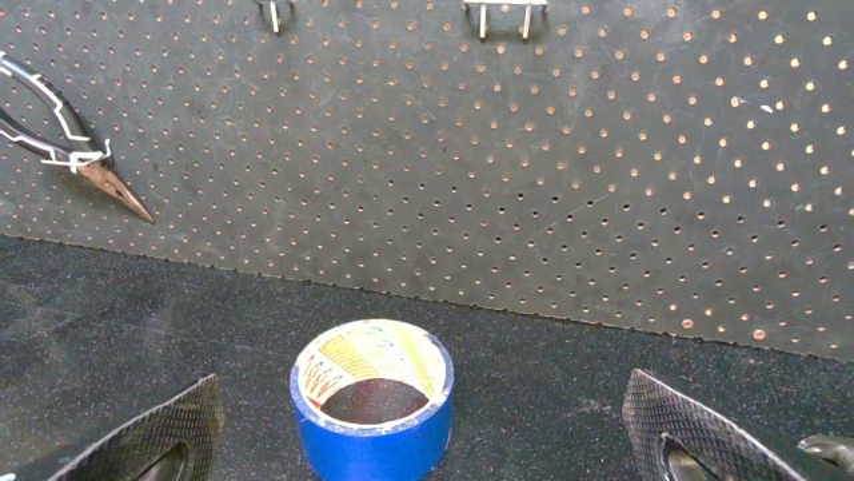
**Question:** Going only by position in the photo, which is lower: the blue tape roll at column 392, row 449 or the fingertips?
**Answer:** the blue tape roll at column 392, row 449

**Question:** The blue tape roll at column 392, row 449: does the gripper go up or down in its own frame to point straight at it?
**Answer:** down

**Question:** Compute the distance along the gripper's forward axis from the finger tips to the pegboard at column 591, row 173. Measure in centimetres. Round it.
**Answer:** 23

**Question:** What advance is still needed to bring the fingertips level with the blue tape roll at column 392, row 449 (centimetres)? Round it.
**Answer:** 7

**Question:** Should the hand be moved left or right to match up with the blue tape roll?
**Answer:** left

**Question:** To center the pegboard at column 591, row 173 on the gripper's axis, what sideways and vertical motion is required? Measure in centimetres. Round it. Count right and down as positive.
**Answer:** 12, 3

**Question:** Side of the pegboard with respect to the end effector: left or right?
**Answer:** right

